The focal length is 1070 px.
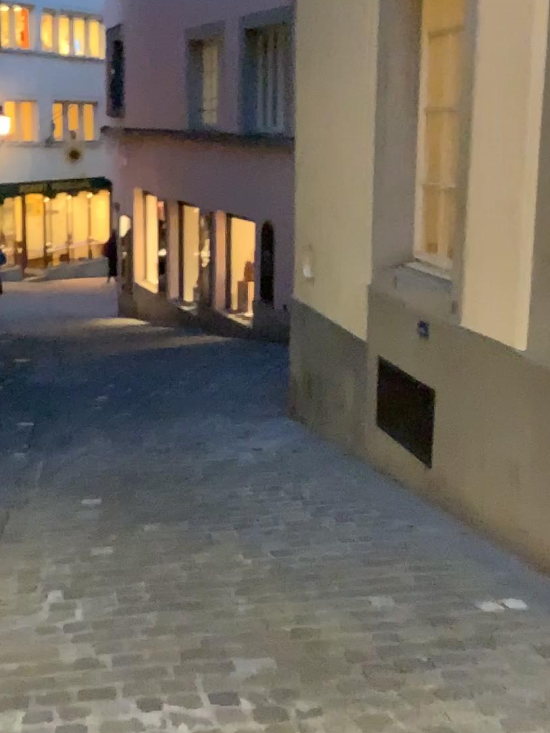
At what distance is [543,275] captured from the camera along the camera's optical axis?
417 centimetres

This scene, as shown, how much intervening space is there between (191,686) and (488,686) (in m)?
0.85

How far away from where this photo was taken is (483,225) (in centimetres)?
460

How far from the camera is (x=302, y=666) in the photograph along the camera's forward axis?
10.8ft

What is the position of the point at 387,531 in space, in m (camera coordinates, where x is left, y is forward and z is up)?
(-0.49, 4.75, -0.72)

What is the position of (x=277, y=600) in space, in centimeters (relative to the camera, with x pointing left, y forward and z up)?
(-1, 387, -84)

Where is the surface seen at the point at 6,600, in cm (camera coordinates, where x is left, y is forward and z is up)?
(96, 383, -84)

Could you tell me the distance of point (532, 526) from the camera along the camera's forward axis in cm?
426

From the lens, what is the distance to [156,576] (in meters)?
4.15

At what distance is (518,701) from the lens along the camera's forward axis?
3032 millimetres

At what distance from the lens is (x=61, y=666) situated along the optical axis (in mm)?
3268

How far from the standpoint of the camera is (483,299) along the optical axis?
15.2 feet

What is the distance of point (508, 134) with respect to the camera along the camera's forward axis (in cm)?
434
